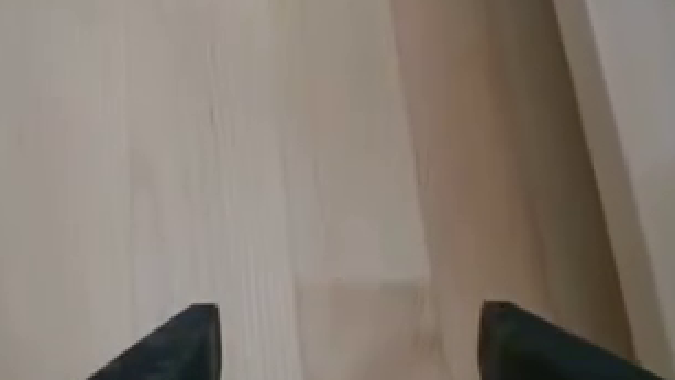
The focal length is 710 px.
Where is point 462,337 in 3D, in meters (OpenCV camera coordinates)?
(0.038, 0.045, 0.220)

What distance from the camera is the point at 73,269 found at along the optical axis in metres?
0.177

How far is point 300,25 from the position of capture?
0.785 ft

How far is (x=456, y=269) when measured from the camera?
22.8 centimetres

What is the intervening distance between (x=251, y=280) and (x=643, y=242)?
4.37 inches

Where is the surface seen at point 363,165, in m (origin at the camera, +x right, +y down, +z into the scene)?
(0.008, -0.007, 0.228)

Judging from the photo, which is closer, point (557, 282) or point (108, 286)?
point (108, 286)

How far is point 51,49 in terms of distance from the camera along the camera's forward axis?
0.198m

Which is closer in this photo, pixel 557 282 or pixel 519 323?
pixel 519 323

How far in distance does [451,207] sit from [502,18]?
8.8 centimetres

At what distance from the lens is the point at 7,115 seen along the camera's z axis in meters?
0.185

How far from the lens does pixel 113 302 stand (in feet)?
0.585

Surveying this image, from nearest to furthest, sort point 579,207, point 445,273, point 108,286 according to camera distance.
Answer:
1. point 108,286
2. point 445,273
3. point 579,207

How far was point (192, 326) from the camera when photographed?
0.308 ft

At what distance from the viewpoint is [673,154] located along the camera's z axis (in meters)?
0.227

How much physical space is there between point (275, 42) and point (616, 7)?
4.38 inches

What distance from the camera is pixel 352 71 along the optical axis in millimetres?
241

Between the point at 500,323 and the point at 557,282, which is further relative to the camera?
the point at 557,282

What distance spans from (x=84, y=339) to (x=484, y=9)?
0.191 m

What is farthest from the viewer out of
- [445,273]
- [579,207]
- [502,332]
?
[579,207]

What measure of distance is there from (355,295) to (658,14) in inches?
5.59

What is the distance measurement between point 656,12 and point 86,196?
195mm

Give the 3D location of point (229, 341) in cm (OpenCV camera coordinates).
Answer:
(-2.9, 4.1, 18.8)
